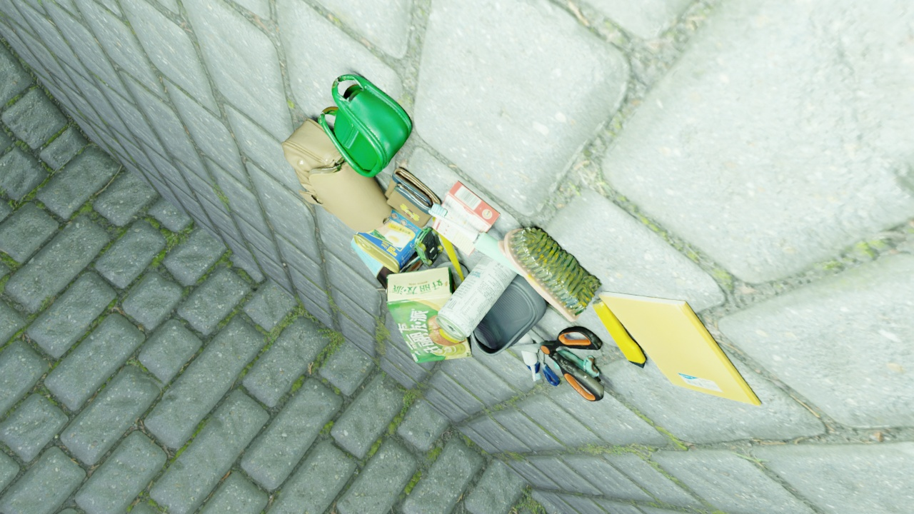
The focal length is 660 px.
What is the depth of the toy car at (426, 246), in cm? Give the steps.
Edges: (428, 227), (428, 265)
Physical span ≈ 6.7 cm
Span in the image = 265 − 227 = 38 px
Distance = focal length × physical span / span in the image = 660 × 6.7 / 38 = 116.4 cm
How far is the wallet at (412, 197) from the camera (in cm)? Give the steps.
Edges: (389, 184), (432, 216)
Physical span ≈ 8.5 cm
Span in the image = √((432 − 389)² + (216 − 184)²) = 54 px
Distance = focal length × physical span / span in the image = 660 × 8.5 / 54 = 103.9 cm
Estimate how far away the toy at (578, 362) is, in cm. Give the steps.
Edges: (558, 347), (599, 376)
Physical span ≈ 8.8 cm
Span in the image = √((599 − 558)² + (376 − 347)²) = 50 px
Distance = focal length × physical span / span in the image = 660 × 8.8 / 50 = 116.2 cm
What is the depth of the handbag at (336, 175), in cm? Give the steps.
Edges: (289, 137), (380, 227)
Physical span ≈ 21.2 cm
Span in the image = √((380 − 289)² + (227 − 137)²) = 128 px
Distance = focal length × physical span / span in the image = 660 × 21.2 / 128 = 109.3 cm
